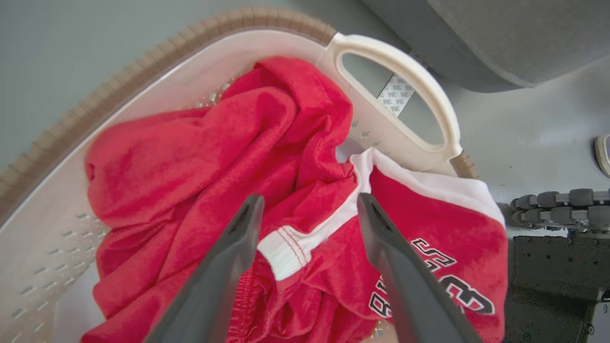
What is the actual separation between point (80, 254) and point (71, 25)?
27.2 cm

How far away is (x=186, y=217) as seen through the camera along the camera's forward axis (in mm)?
142

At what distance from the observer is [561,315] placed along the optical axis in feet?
0.86

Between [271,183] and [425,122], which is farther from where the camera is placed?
[425,122]

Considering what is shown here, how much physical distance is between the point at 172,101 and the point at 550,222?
0.46 metres

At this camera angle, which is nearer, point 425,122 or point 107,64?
point 107,64

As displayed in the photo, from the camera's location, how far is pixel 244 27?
0.439 feet

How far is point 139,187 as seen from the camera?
13.1cm

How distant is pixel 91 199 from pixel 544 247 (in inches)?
20.19

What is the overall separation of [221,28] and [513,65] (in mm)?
292

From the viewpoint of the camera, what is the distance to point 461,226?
13.6 centimetres

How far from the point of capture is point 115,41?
259 millimetres

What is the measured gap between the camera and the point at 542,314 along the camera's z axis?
28.0 centimetres

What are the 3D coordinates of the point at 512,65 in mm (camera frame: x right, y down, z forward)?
(220, -125, 237)

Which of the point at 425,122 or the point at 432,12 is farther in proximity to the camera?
the point at 425,122

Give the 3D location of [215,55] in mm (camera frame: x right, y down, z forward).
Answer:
(-56, -79, 142)

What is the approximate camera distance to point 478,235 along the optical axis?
0.429 ft
